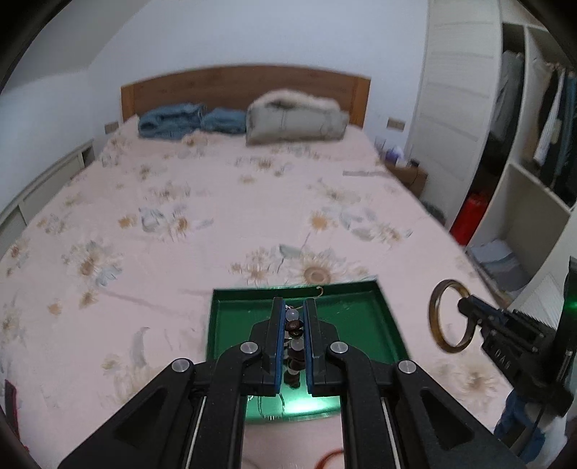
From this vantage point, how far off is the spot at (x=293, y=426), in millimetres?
Around 223 millimetres.
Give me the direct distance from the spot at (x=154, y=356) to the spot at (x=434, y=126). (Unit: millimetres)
Around 1898 millimetres.
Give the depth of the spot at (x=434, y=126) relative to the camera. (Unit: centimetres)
Around 122.4 centimetres.
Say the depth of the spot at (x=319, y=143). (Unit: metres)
Around 1.061 metres.
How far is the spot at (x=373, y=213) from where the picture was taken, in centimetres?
Around 64.8 centimetres.
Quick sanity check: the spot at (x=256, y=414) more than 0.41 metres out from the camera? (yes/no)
No.
